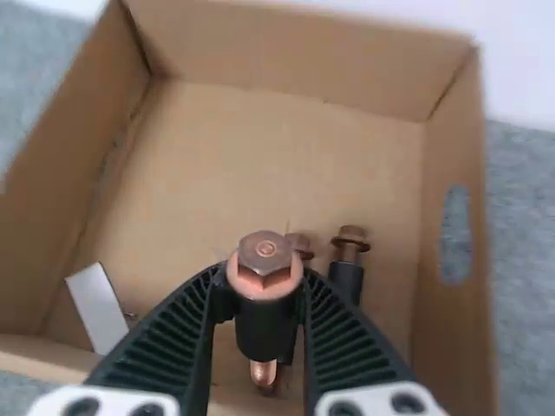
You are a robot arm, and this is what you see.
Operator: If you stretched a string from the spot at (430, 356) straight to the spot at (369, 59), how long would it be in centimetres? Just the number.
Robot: 16.5
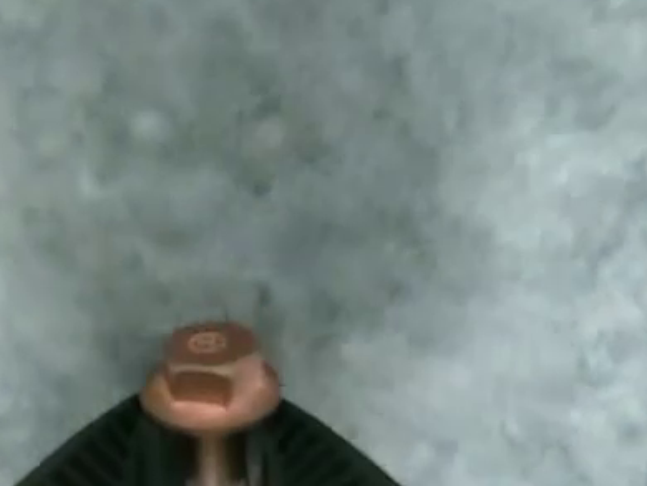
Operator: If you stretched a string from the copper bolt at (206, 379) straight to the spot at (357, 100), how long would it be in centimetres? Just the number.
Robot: 4.9
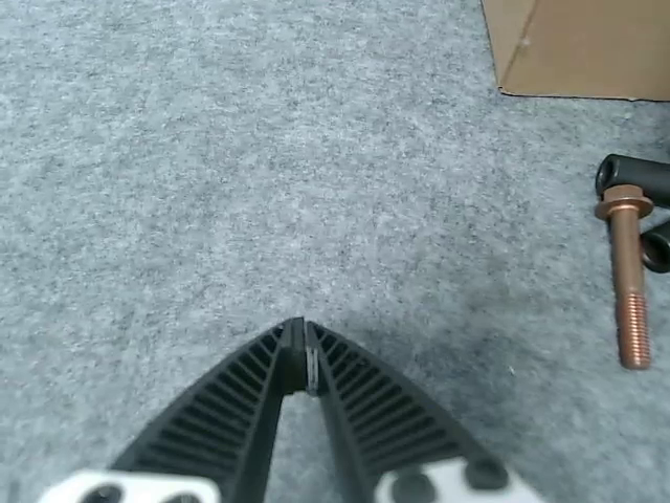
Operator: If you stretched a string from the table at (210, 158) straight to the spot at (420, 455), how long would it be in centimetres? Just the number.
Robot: 17.3
